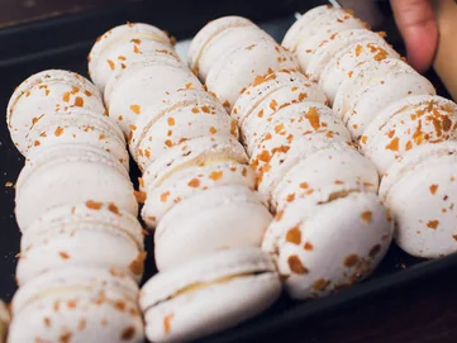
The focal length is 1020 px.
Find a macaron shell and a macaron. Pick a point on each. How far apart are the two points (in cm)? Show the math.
Macaron shell: at (72, 189), depth ≈ 41.4 cm
Macaron: at (82, 241), depth ≈ 39.3 cm
Difference in the image plane ≈ 2.0 cm
Depth difference = 41.4 − 39.3 = 2.1 cm
Straight-line distance = √(difference in the image plane² + depth difference²) = √(2.0² + 2.1²) = 2.9 cm
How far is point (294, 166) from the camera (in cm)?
42.3
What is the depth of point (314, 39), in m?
0.51
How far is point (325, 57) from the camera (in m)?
0.50
